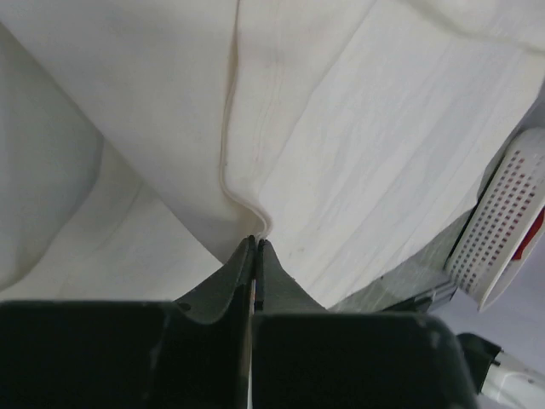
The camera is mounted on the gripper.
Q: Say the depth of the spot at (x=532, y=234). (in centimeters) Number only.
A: 67.0
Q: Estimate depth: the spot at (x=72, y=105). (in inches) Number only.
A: 5.3
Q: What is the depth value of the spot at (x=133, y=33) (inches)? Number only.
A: 5.4
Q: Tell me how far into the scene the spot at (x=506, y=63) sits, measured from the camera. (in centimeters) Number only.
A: 38.7
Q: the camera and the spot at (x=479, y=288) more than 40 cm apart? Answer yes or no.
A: Yes.
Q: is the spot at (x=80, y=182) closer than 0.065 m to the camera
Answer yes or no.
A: No.
